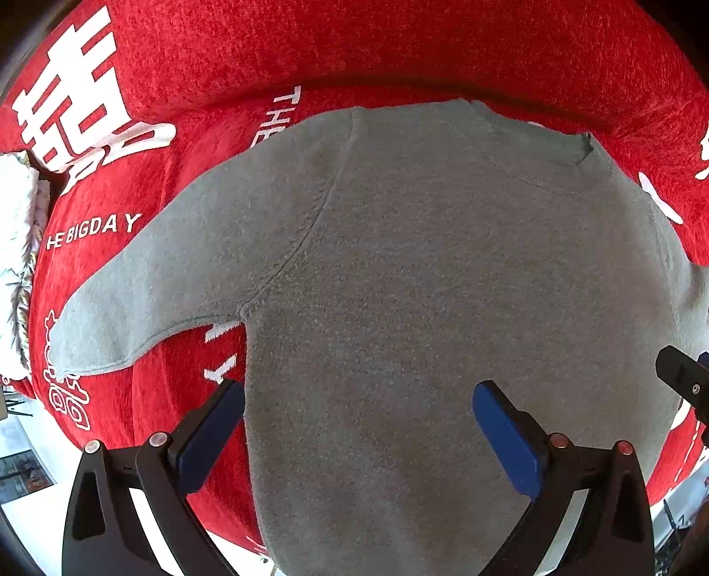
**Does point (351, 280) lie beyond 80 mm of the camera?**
Yes

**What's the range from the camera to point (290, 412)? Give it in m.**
0.154 m

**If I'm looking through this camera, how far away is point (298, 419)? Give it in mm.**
153 mm

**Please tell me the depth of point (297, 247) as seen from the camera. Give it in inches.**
6.8 in

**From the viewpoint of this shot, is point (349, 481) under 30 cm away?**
Yes

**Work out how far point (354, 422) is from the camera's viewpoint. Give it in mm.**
149 mm

